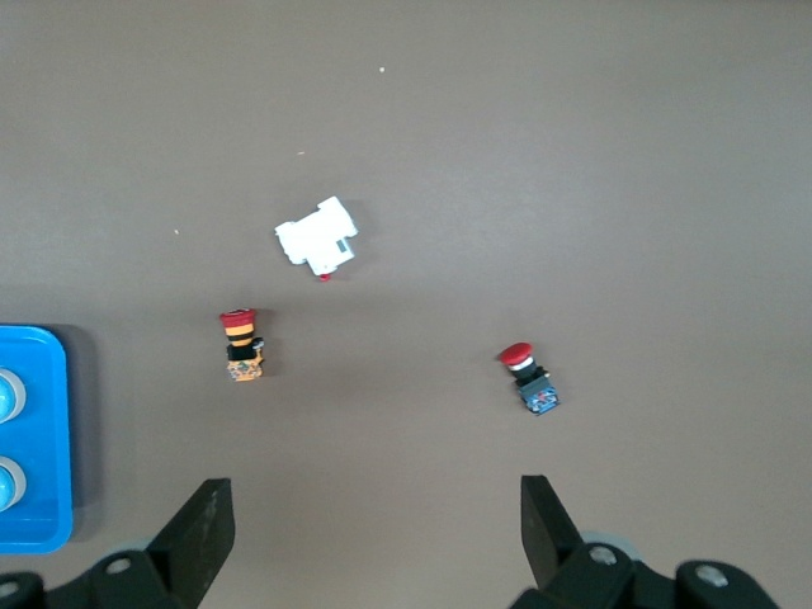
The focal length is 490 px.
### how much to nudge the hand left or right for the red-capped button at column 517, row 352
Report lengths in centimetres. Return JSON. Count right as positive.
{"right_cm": 13.7}

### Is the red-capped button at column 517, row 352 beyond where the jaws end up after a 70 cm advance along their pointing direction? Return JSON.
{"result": false}

